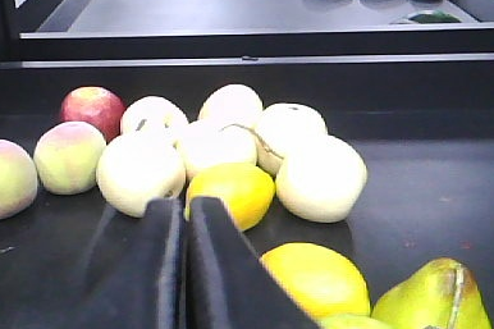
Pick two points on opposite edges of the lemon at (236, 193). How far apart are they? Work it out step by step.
Actual size ≈ 7.5 cm
Edge pixels: (192, 179), (270, 204)
Apparent size = sqrt((270 - 192)^2 + (204 - 179)^2) = 82 px
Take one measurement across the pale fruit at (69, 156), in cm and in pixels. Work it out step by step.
Actual size ≈ 7.6 cm
Edge pixels: (69, 122), (69, 193)
Apparent size = 193 - 122 = 71 px
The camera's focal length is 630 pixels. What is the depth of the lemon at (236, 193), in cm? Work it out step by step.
Depth = focal length * actual size / apparent size = 630 * 7.5 / 82 = 57.6 cm
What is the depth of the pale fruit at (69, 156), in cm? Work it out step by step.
Depth = focal length * actual size / apparent size = 630 * 7.6 / 71 = 67.4 cm
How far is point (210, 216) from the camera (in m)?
0.107
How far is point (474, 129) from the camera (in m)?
0.755
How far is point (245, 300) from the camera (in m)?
0.082
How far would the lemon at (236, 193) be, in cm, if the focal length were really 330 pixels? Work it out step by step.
Depth = focal length * actual size / apparent size = 330 * 7.5 / 82 = 30.2 cm
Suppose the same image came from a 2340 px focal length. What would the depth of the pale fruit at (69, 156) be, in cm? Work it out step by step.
Depth = focal length * actual size / apparent size = 2340 * 7.6 / 71 = 250.5 cm
